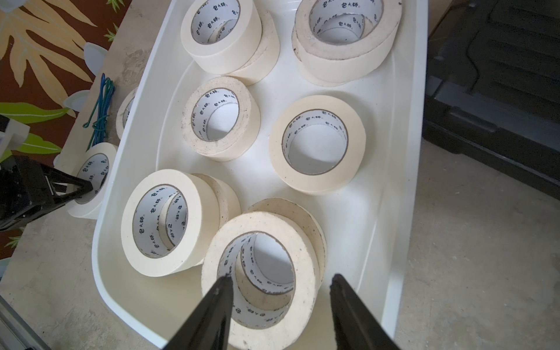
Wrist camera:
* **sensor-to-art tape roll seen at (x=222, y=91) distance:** 30.4 cm
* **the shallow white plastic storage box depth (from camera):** 23.4 cm
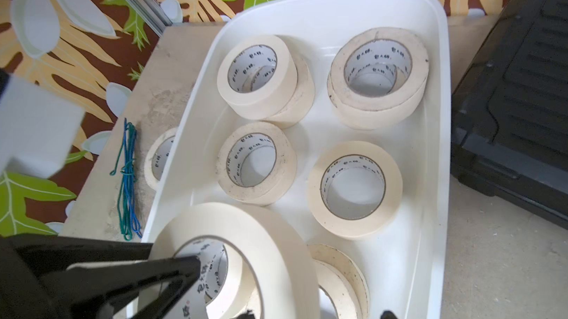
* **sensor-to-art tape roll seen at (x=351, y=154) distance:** 30.5 cm
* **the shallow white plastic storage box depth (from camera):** 35.9 cm
